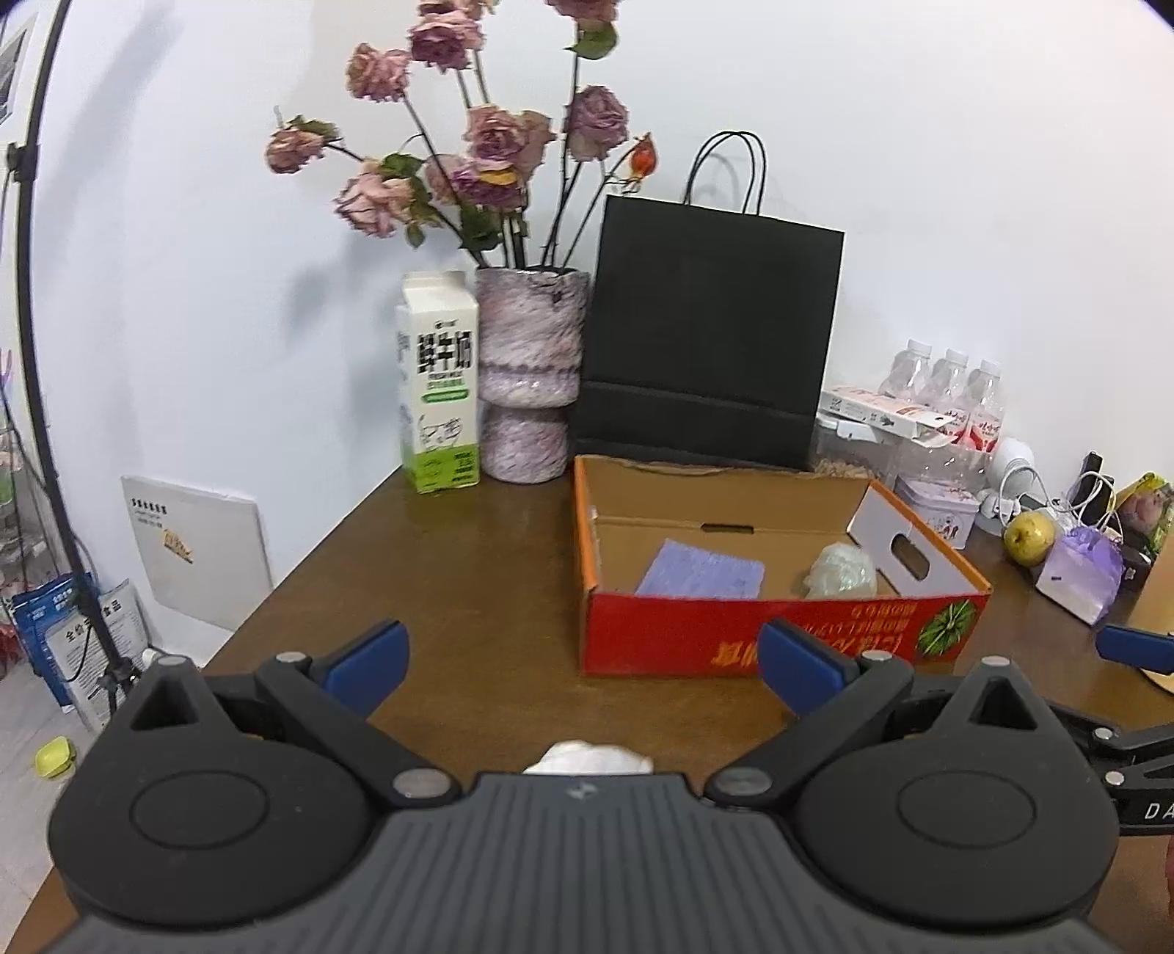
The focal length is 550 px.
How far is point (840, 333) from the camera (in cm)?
61.7
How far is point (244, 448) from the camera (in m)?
0.793
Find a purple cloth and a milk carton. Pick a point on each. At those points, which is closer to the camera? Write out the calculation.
Purple cloth: pixel (701, 570), depth ≈ 47.4 cm
Milk carton: pixel (439, 382), depth ≈ 54.2 cm
Compare the depths: 47.4 < 54.2
Closer to the camera: purple cloth
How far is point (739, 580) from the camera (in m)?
0.461
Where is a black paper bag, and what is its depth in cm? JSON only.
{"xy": [704, 344], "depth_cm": 54.3}
